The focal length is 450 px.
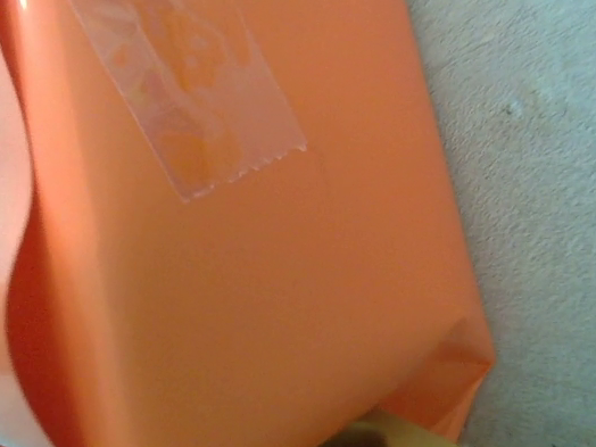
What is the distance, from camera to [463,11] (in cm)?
8.4

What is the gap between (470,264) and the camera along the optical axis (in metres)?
0.08

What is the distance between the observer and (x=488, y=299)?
84 mm

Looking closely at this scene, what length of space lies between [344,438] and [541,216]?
5.0 cm

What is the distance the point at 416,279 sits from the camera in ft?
0.21

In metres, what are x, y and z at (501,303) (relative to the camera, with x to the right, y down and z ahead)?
(0.037, 0.015, 0.082)

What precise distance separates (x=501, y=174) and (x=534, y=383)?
1.49 inches

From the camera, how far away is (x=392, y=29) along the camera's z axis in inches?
3.10

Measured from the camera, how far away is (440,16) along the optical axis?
88 millimetres

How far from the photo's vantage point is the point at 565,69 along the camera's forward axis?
0.07 metres

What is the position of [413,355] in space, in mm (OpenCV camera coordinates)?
(16, 18, 62)

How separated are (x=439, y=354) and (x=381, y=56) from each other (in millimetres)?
48

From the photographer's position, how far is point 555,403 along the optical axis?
7.7cm

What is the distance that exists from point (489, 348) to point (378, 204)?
0.125ft

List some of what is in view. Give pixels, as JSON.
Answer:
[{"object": "clear tape strip", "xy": [187, 82]}]
